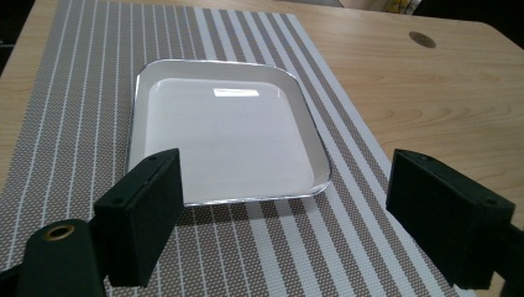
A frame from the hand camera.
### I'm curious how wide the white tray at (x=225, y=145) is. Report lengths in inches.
6.1 inches

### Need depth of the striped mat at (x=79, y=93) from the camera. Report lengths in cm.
22.7 centimetres

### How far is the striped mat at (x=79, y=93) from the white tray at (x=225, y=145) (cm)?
13.3 centimetres

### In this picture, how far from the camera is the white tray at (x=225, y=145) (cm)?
22.7 centimetres

